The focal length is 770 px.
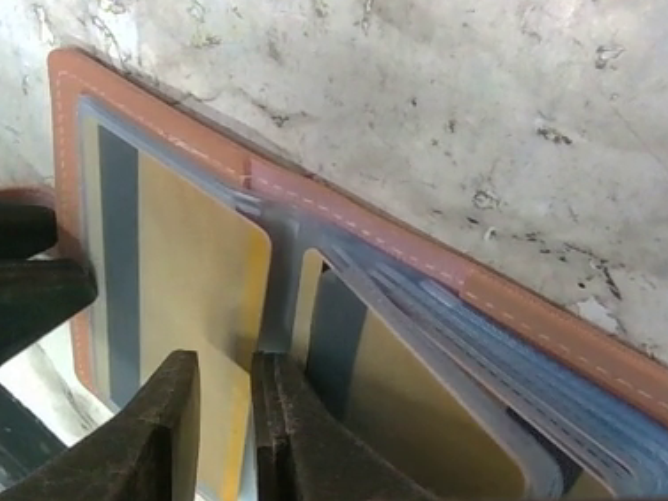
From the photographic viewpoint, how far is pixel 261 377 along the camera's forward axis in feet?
0.444

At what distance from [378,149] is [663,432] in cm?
5.7

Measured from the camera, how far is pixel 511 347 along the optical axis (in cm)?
11.6

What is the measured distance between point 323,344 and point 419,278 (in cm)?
2.5

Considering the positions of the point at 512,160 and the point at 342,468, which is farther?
the point at 512,160

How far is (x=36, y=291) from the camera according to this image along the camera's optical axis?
0.544 feet

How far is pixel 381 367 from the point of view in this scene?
13.0cm

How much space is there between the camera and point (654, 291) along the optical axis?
105mm

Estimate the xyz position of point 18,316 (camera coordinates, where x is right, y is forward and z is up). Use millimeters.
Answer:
(-71, 167, -15)

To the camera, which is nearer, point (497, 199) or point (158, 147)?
point (497, 199)

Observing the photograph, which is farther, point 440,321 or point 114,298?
point 114,298

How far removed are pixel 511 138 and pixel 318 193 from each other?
35 mm

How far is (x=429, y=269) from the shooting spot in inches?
4.78

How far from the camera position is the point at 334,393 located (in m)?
0.141

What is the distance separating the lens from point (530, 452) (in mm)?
117

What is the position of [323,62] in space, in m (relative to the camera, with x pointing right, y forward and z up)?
(-0.002, 0.122, 0.030)

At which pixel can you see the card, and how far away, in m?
(199,277), 0.155 m

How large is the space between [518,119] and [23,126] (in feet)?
0.424
